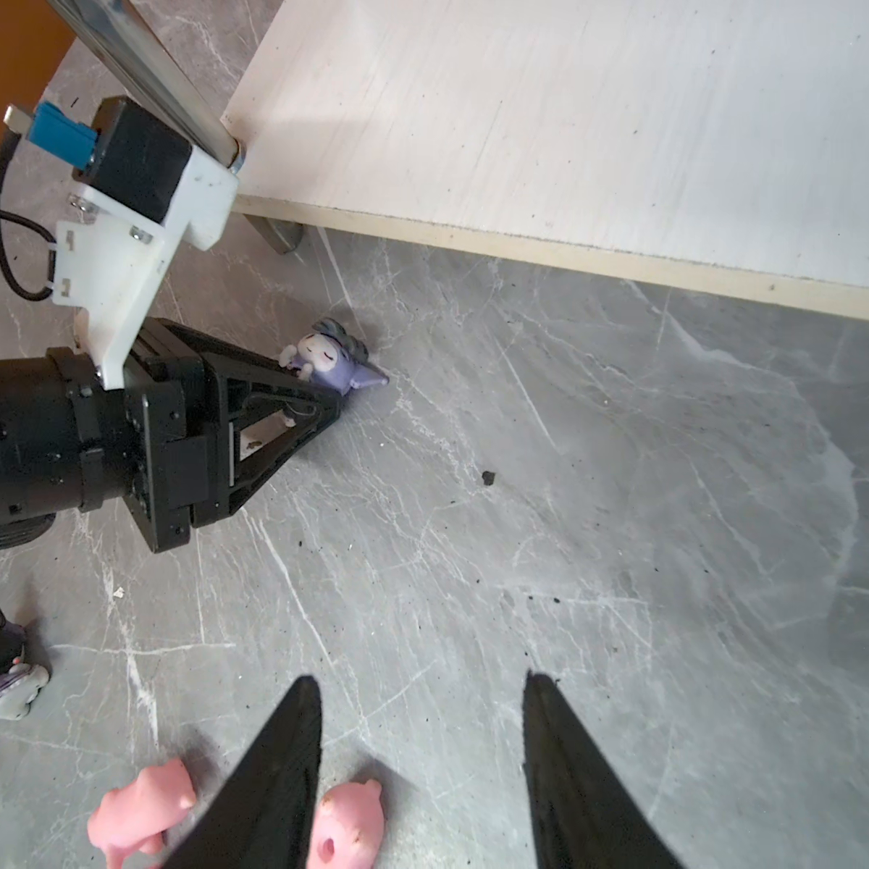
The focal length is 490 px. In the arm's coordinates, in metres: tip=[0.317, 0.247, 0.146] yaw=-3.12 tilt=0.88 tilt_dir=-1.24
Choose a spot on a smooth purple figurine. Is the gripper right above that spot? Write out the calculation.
Smooth purple figurine: pixel (327, 354)
Where the gripper would land: (519, 653)
Gap right in the picture ≈ -0.086 m
Gap up in the picture ≈ 0.136 m
Picture right, in the arm's axes = (cos(yaw), sin(yaw)) = (cos(-3.12), sin(-3.12)) = (-1.000, -0.022)
Picture up, in the arm's axes = (-sin(yaw), cos(yaw)) = (0.022, -1.000)
Move = gap right · picture right + gap up · picture up = -0.086 · (-1.000, -0.022) + 0.136 · (0.022, -1.000) = (0.089, -0.134) m
Goal = tip + move = (0.317, 0.247) + (0.089, -0.134) = (0.406, 0.113) m
Length of the move = √(0.089² + (-0.134)²) = 0.161 m
Lined up (within 0.02 m)? 0.161 ≥ 0.02, so no
